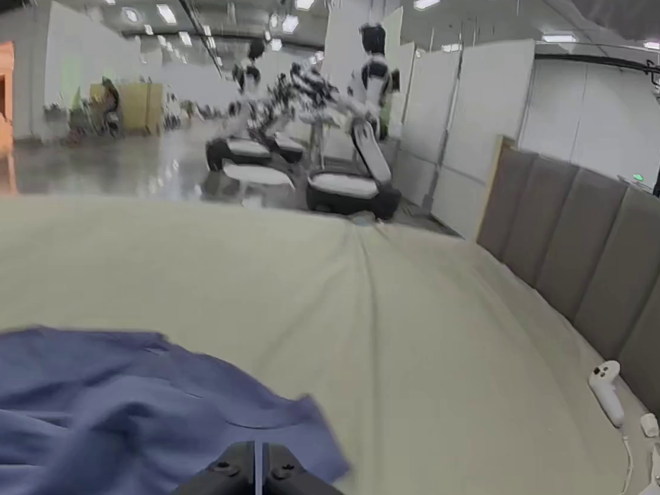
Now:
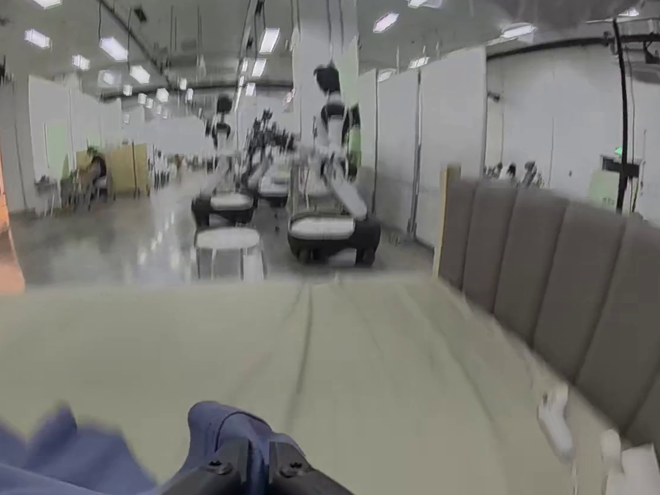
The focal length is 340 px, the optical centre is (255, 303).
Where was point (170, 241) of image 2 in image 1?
[179, 180]
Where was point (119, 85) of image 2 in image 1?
[141, 24]
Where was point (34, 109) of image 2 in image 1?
[53, 36]
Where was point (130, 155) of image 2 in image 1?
[145, 93]
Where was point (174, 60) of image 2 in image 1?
[204, 4]
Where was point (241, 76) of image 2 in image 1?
[269, 31]
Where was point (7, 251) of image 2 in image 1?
[6, 176]
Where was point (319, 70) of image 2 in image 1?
[365, 29]
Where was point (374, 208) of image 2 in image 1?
[393, 178]
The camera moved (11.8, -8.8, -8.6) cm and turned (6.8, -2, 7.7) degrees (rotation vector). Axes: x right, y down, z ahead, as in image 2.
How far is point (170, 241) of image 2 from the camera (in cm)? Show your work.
Same point in image 1: (179, 180)
Lens distortion: too large to triangulate
Depth by eye ≈ 370.8 cm
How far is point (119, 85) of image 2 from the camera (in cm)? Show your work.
Same point in image 1: (141, 24)
Lens distortion: too large to triangulate
Depth by eye ≈ 644.4 cm
